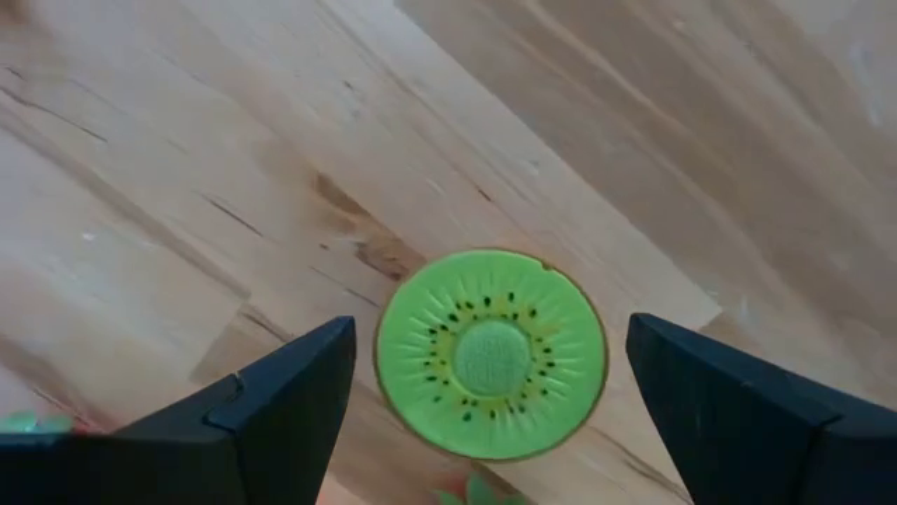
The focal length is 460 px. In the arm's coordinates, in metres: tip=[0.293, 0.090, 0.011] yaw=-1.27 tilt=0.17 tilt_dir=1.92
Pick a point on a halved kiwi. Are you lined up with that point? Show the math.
Halved kiwi: at (489, 355)
Going straight down, the gripper lands at: (501, 329)
Offset right in the image ≈ -0.002 m
Offset up in the image ≈ 0.001 m
Image right, in the arm's axes = (cos(yaw), sin(yaw)) = (cos(-1.27), sin(-1.27)) = (0.296, -0.955)
Image up, in the arm's axes = (-sin(yaw), cos(yaw)) = (0.955, 0.296)
Move = offset right × image right + offset up × image up = -0.002 × (0.296, -0.955) + 0.001 × (0.955, 0.296) = (0.000, 0.002) m
New position = tip + move = (0.293, 0.090) + (0.000, 0.002) = (0.293, 0.092) m
Length of the move = √(0.000² + 0.002²) = 0.002 m
Lined up (within 0.02 m)? 0.002 < 0.02, so yes
